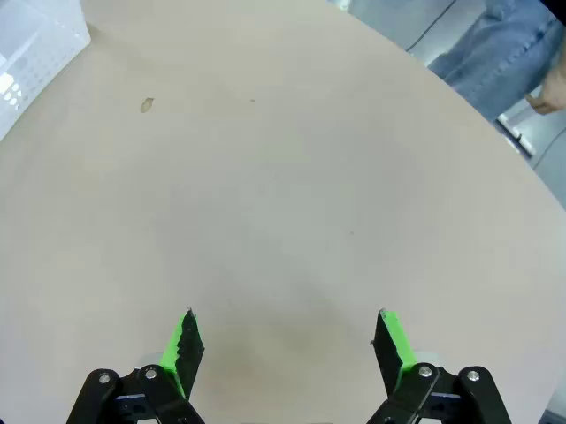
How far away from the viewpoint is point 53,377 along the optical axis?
0.673 ft

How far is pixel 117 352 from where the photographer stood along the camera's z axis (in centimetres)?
22.1

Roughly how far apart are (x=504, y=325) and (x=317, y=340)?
21.1 cm

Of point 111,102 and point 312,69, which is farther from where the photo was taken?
point 312,69

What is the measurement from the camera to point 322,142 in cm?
27.8

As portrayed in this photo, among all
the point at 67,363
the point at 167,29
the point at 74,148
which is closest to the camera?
the point at 67,363

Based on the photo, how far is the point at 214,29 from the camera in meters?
0.286

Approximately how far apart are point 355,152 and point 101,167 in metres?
0.226

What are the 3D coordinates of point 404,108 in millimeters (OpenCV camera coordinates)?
(122, -118, 299)

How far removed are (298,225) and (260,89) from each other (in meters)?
0.131

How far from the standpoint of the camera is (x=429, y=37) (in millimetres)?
1309

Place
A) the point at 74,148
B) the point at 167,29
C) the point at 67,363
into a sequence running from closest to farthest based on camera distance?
1. the point at 67,363
2. the point at 74,148
3. the point at 167,29

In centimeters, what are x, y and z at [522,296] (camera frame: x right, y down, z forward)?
(26.5, 8.1, 28.5)

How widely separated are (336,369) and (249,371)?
0.071 meters

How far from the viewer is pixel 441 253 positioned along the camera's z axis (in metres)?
0.277

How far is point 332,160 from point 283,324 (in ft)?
0.476

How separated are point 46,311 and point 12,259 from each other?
0.061 metres

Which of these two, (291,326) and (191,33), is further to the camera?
(191,33)

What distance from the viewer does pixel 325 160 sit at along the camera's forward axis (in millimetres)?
275

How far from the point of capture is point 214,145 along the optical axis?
10.37 inches

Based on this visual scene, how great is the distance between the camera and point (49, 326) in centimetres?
21.4

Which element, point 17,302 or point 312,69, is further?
point 312,69

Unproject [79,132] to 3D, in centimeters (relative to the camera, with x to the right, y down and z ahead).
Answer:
(-19.1, -8.5, 24.7)
